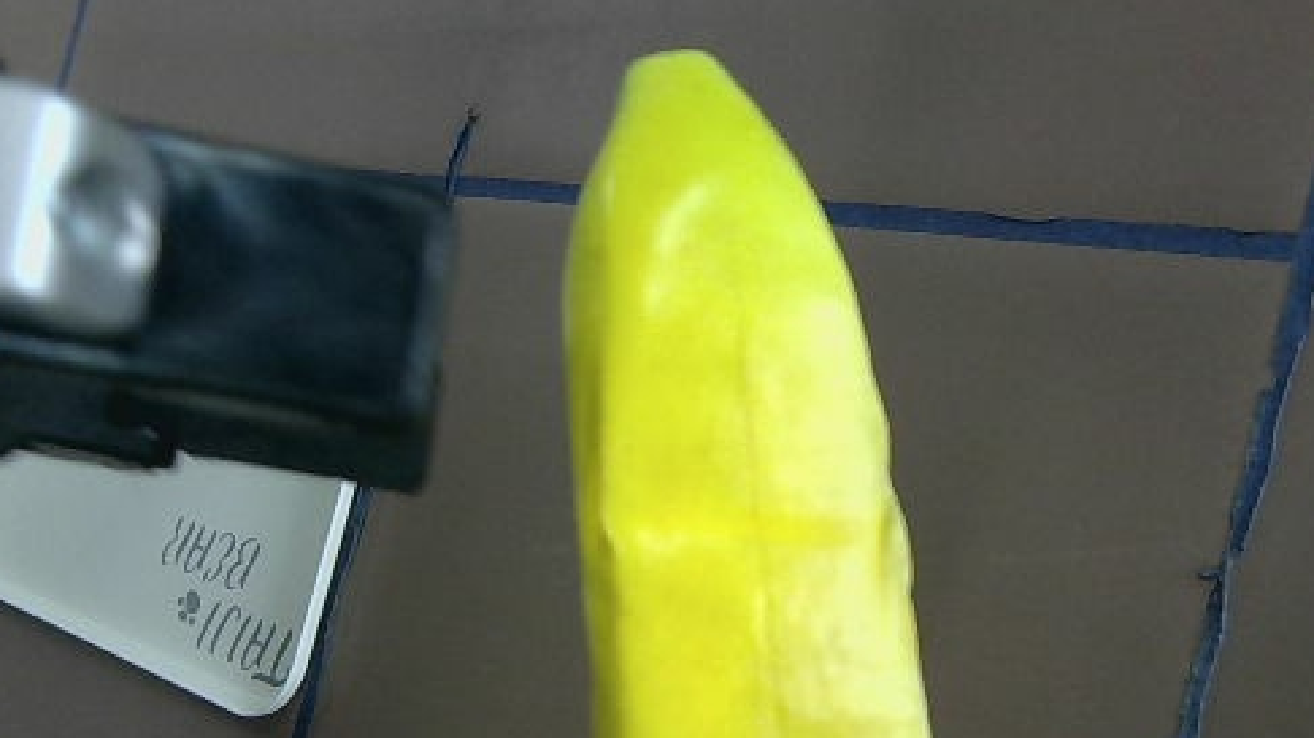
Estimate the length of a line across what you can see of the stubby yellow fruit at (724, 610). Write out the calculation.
Real size ≈ 3.3 cm
Opposite edges: (589, 621), (910, 596)
Size in pixels = sqrt((910 - 589)^2 + (621 - 596)^2) = 322 px
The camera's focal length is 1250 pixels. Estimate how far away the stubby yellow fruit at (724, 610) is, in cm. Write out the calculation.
Distance = focal length * real size / size in pixels = 1250 * 3.3 / 322 = 12.8 cm
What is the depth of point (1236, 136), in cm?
42.8
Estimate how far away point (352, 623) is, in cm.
62.1
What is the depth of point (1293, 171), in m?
0.416
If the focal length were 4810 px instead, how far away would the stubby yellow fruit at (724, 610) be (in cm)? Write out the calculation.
Distance = focal length * real size / size in pixels = 4810 * 3.3 / 322 = 49.3 cm
